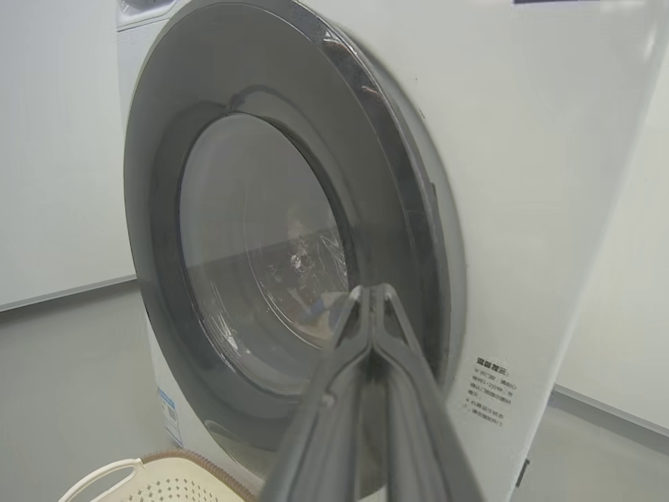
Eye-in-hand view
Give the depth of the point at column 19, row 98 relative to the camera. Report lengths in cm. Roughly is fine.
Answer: Approx. 94 centimetres.
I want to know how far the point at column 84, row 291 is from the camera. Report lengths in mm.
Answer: Approx. 1177 millimetres.
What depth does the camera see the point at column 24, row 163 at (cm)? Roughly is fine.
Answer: Approx. 100 centimetres.
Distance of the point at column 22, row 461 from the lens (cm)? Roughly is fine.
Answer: Approx. 67 centimetres.
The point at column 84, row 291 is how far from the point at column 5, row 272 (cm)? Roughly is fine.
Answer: Approx. 20 centimetres.
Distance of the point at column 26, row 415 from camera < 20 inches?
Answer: No.
